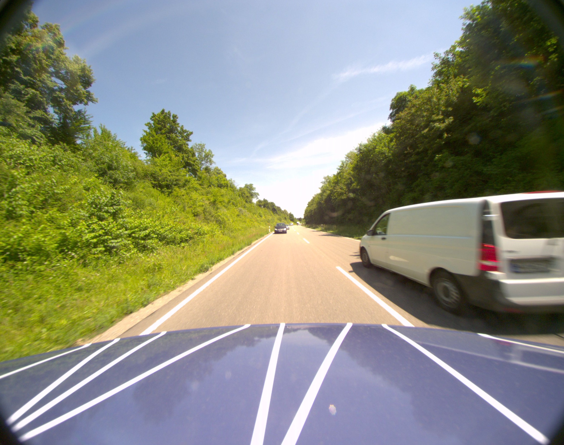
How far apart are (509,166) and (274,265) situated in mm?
12567

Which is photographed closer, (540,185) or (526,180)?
(540,185)

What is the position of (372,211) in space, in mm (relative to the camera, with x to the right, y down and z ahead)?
(10556, -1568, 23280)

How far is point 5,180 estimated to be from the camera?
7184mm

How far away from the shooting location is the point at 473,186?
11583 mm

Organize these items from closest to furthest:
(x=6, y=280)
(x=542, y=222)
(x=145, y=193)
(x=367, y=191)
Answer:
(x=542, y=222), (x=6, y=280), (x=145, y=193), (x=367, y=191)

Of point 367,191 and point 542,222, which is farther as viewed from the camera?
point 367,191

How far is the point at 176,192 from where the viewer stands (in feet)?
74.2

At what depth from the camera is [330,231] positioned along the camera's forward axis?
2852cm

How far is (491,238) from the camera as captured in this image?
2.49 metres

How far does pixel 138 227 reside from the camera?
11.4 meters

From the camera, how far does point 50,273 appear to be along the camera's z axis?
6.28 metres

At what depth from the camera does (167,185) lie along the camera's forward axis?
24288 mm

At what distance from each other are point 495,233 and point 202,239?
699 inches

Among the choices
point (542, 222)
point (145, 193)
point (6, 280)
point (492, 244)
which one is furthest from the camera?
point (145, 193)

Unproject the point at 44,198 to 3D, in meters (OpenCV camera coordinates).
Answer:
(-9.82, -1.10, 8.17)

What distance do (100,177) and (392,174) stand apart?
2475 centimetres

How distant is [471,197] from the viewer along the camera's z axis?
1192cm

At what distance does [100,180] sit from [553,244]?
22286mm

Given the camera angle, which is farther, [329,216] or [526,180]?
[329,216]

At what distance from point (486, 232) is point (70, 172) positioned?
61.4 feet

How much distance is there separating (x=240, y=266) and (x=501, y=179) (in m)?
13.1

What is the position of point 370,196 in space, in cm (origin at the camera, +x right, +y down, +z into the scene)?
(1055, -340, 2403)
